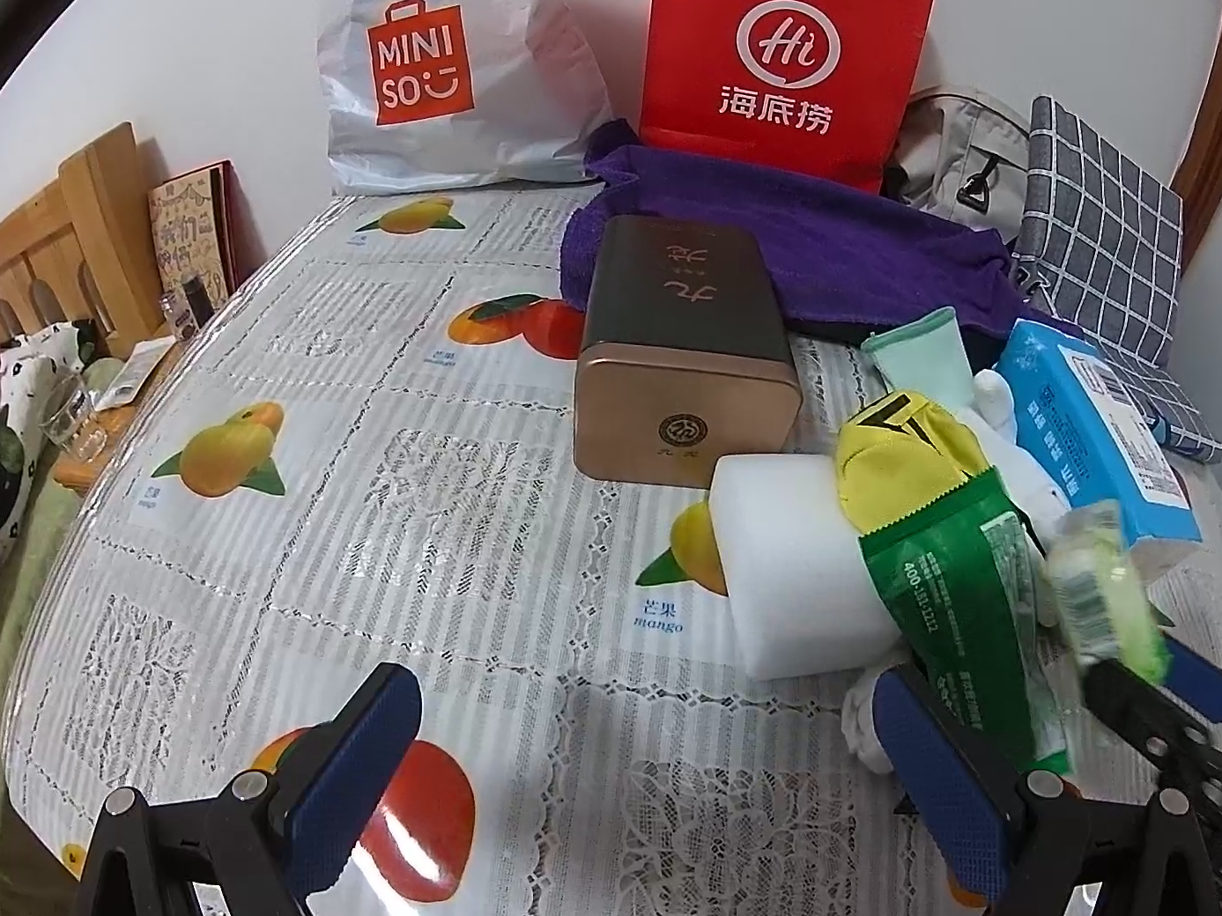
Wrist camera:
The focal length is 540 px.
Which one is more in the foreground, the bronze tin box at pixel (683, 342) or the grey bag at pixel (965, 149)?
The bronze tin box
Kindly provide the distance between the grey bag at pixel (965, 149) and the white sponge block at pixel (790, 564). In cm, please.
About 48.4 cm
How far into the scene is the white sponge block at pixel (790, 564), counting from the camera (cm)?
About 16.7 cm
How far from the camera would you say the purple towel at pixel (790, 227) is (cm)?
About 38.2 cm
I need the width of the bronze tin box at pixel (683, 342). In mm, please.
About 76 mm
